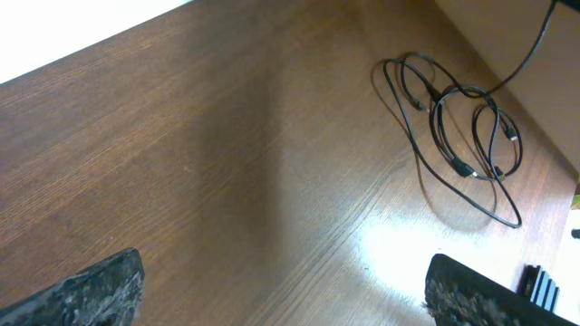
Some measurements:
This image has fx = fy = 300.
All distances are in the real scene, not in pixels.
Euclidean distance pixel 43,39 to pixel 450,169	0.641 meters
Euclidean distance pixel 236,286 to pixel 437,27	0.699 meters
Euclidean distance pixel 240,265 to pixel 488,247	0.461 meters
pixel 43,39 depth estimate	0.317 meters
pixel 240,265 depth	0.363 meters
measured depth of pixel 488,247	0.537 meters
